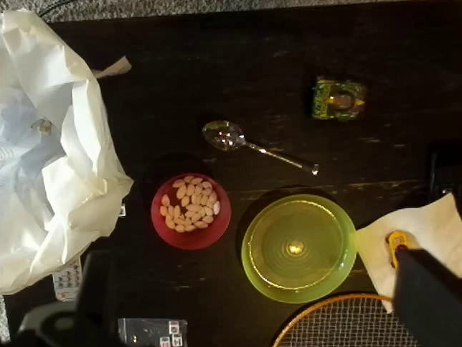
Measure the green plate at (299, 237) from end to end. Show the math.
Actual span: about 18.3 cm
Opposite edges: (242, 248), (355, 248)
Span in pixels = 355 - 242 = 113 px
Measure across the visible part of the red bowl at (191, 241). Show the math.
Actual span: about 12.6 cm
Opposite edges: (151, 211), (230, 211)
Span in pixels = 230 - 151 = 79 px
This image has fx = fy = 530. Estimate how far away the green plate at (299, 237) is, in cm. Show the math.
Distance from the camera = focal length * actual span / span in pixels = 530 * 18.3 / 113 = 85.8 cm
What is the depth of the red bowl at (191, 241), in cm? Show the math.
Distance from the camera = focal length * actual span / span in pixels = 530 * 12.6 / 79 = 84.5 cm
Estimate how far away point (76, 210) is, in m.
0.50
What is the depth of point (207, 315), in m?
0.90
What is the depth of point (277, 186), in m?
0.83
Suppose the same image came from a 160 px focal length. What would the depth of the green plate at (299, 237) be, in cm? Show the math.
Distance from the camera = focal length * actual span / span in pixels = 160 * 18.3 / 113 = 25.9 cm
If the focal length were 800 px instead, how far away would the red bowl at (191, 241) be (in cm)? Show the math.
Distance from the camera = focal length * actual span / span in pixels = 800 * 12.6 / 79 = 127.6 cm
